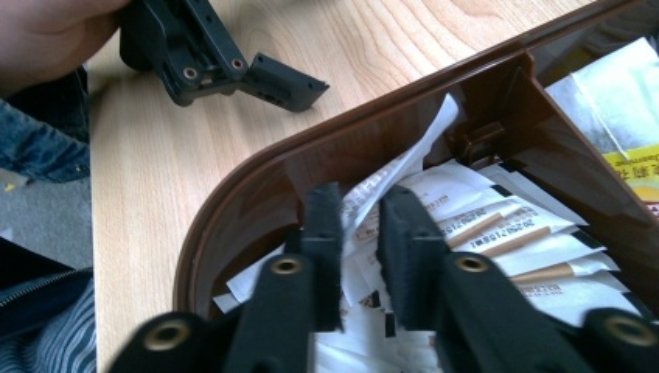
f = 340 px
Give the depth of the upright white paper sachet @ x=412, y=156 relative to the camera. It's 0.10 metres away.
The surface at x=153, y=122 closer than 0.1 metres to the lens? No.
Which one's nearer, the surface at x=31, y=247 or the surface at x=80, y=22? The closer one is the surface at x=80, y=22.
Estimate the extra distance from the camera to the surface at x=59, y=187 compared with the surface at x=201, y=232. It's 1.02 metres farther away.
